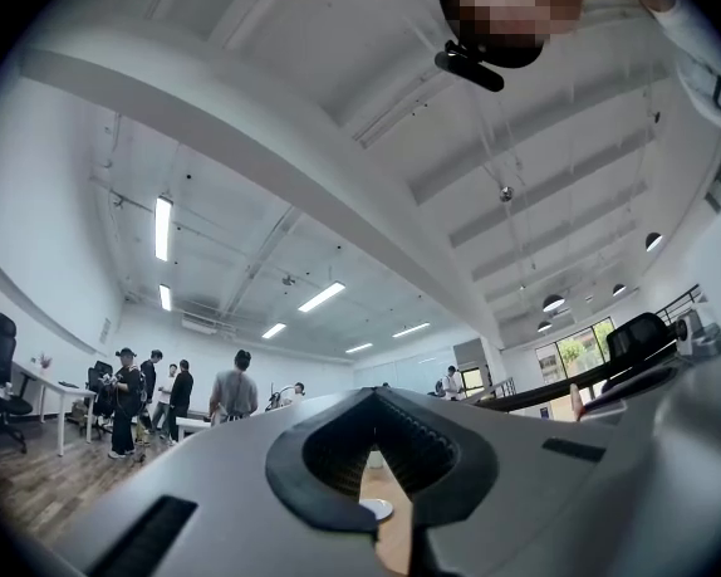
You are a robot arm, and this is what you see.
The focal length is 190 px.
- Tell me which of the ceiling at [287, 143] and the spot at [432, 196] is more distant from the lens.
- The spot at [432, 196].
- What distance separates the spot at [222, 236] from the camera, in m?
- 2.770 m.
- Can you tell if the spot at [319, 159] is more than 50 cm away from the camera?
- Yes.
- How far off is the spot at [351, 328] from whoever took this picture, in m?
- 6.886 m.
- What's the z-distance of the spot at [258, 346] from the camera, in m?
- 5.406 m.
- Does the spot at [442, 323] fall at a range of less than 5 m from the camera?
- No.
